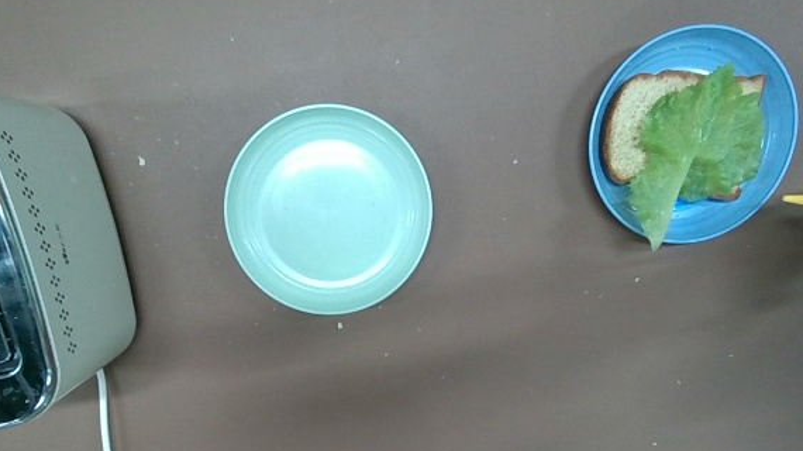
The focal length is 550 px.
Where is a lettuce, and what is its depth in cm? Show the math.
Pixel: (705, 130)
Endpoints: (630, 194), (758, 99)
Apparent size = sqrt((758 - 630)^2 + (194 - 99)^2) = 159 px
Real size: about 14.1 cm
Depth = focal length * real size / apparent size = 550 * 14.1 / 159 = 48.8 cm
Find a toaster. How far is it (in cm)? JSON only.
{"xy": [19, 310], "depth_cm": 37.7}
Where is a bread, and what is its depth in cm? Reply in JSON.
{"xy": [623, 124], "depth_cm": 50.9}
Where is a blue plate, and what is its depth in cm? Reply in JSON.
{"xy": [695, 47], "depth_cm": 50.8}
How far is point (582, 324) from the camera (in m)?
0.575
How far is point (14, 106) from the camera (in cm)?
41.6
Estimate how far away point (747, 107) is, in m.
0.488
